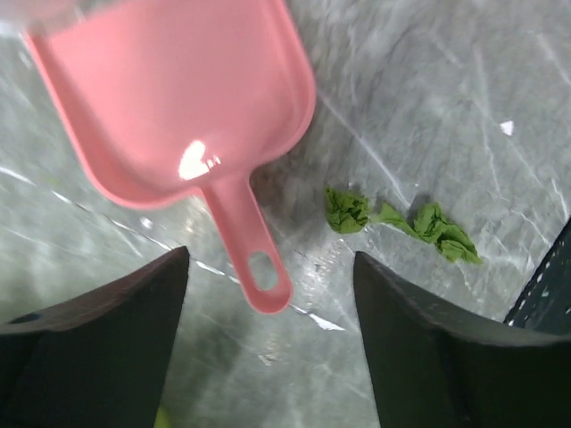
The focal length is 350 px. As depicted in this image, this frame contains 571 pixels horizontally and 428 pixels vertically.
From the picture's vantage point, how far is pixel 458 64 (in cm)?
21.8

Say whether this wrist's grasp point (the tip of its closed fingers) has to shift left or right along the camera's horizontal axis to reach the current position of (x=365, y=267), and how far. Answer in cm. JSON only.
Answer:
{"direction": "right", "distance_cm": 3.5}

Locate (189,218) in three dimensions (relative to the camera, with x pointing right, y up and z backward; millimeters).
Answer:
(-62, -2, -230)

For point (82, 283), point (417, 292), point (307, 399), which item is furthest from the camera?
point (307, 399)

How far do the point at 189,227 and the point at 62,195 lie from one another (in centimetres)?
8.4

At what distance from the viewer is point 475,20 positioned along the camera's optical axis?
0.214m

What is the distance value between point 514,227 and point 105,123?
10.96 inches

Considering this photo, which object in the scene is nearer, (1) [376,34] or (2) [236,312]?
(1) [376,34]

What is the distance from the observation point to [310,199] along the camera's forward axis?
230 mm

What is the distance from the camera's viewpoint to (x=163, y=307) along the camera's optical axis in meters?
0.119

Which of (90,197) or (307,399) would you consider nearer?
(90,197)

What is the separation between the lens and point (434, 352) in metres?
0.069

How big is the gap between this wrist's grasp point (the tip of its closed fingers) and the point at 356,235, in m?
0.102

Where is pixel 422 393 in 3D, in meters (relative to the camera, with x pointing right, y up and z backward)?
(0.030, -0.038, -0.074)

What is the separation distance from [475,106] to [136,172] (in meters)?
0.221

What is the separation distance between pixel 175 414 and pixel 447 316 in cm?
24.1

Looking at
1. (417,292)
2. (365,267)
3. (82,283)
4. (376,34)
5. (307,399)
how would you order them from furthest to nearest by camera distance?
1. (307,399)
2. (82,283)
3. (376,34)
4. (365,267)
5. (417,292)

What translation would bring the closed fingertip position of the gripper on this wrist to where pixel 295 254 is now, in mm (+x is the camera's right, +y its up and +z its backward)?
(14, -8, -87)

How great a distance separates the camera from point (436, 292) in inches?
9.60

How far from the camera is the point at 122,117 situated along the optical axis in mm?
216

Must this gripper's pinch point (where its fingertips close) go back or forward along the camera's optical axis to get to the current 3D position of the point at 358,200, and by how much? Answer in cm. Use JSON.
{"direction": "forward", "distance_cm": 6.4}

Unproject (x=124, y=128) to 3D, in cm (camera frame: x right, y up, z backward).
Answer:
(-10.0, 5.5, -21.7)

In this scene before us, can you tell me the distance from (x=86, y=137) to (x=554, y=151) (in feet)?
0.995

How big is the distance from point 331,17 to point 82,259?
22.4 centimetres

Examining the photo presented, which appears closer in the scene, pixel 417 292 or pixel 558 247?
pixel 417 292

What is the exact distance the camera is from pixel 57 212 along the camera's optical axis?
22.6 centimetres

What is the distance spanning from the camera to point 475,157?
0.749 ft
